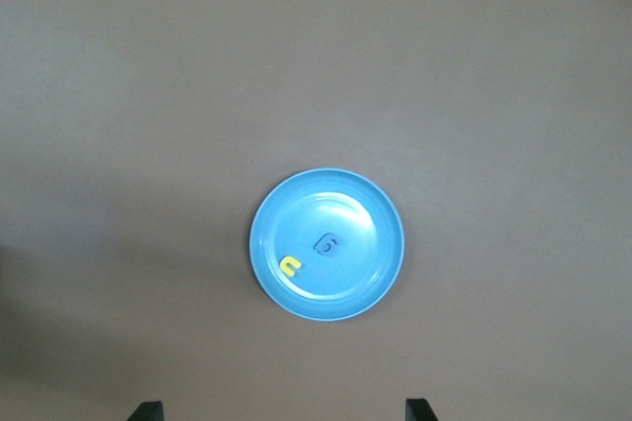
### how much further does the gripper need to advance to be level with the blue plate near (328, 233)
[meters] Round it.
approximately 0.38m

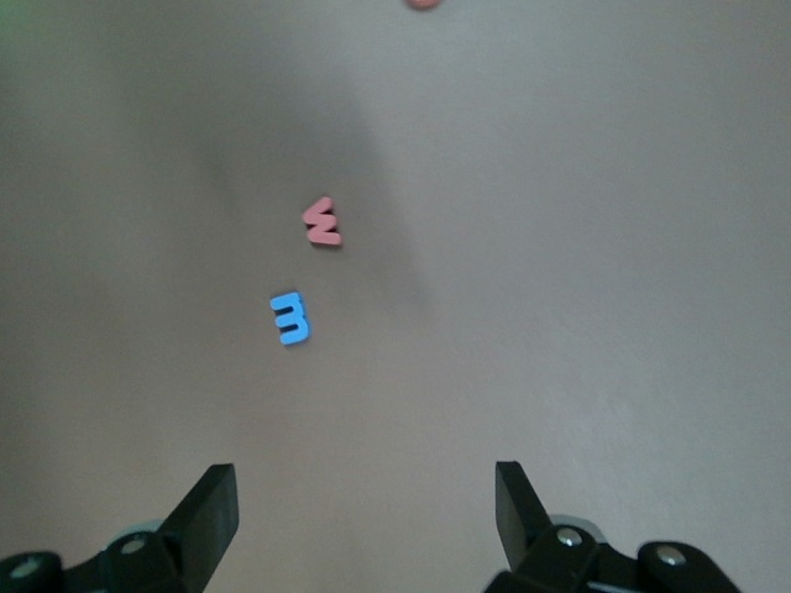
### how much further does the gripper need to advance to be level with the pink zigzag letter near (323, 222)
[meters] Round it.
approximately 0.21m

